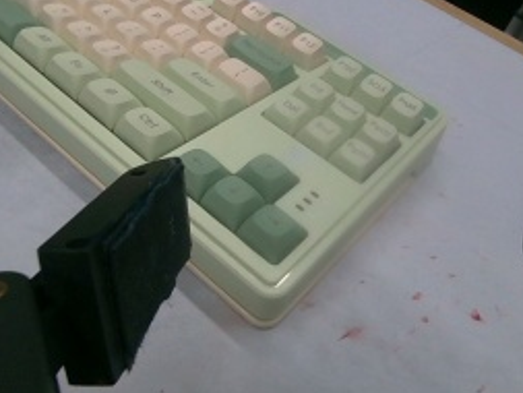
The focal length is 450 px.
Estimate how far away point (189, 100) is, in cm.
19.4
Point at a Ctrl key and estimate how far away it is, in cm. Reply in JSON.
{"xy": [143, 131], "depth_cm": 17.5}
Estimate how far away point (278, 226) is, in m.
0.159
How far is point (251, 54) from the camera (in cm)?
22.7
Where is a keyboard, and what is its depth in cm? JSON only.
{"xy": [154, 67], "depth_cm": 21.0}
